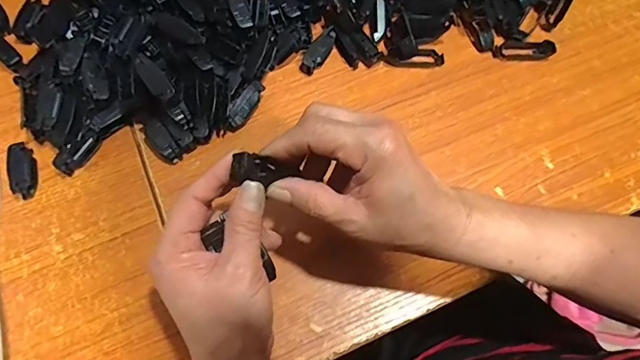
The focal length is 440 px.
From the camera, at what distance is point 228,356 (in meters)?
0.25

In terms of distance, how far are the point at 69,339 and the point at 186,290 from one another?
0.16 meters

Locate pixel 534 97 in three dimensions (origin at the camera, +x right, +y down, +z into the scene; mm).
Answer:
(207, -80, 426)

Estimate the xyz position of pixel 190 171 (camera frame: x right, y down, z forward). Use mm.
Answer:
(-116, -8, 389)

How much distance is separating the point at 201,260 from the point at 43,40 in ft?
0.95

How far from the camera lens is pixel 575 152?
15.81 inches

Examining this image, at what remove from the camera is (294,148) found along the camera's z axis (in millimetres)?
274

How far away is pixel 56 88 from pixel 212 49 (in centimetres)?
13.9

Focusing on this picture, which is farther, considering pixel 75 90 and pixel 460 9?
pixel 460 9

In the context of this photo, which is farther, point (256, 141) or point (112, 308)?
point (256, 141)

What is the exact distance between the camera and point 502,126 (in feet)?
1.35

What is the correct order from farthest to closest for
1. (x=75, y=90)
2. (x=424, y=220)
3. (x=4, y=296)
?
(x=75, y=90), (x=4, y=296), (x=424, y=220)

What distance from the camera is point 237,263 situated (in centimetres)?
26.4

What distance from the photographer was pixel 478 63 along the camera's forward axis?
438 millimetres

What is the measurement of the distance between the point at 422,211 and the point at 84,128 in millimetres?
298

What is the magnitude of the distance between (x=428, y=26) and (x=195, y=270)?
0.33 m

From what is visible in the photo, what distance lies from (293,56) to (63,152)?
0.23m

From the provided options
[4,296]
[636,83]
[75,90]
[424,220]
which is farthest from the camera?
[636,83]

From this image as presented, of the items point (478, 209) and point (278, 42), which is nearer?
point (478, 209)

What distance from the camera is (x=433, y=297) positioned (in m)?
0.35

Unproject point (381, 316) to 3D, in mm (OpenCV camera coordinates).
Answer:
(49, 108, 347)

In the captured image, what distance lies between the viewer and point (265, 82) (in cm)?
42.9

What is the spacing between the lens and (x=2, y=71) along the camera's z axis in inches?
16.63
